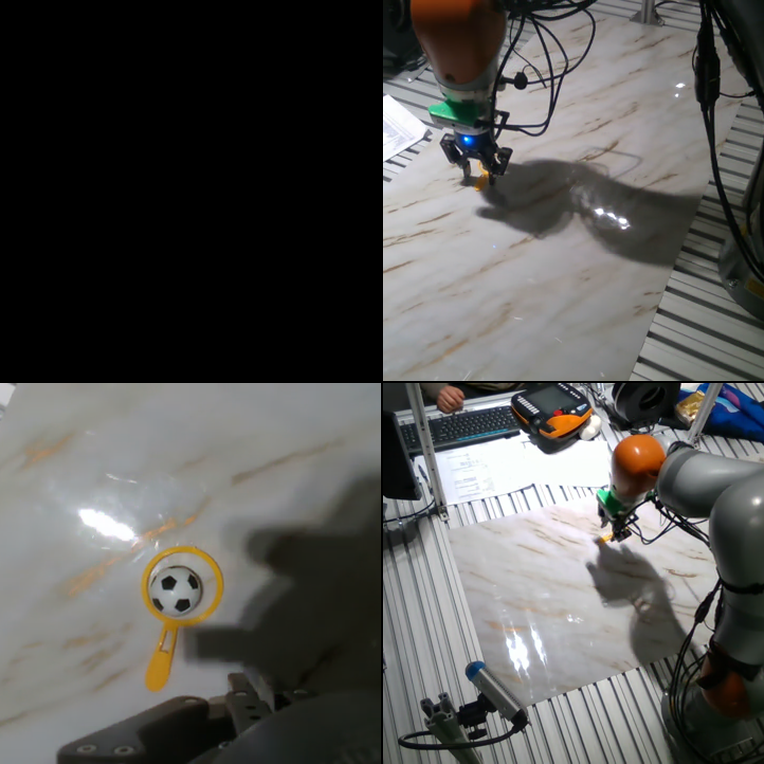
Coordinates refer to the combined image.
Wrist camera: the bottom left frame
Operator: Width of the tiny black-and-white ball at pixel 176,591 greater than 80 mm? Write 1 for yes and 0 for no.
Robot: 0
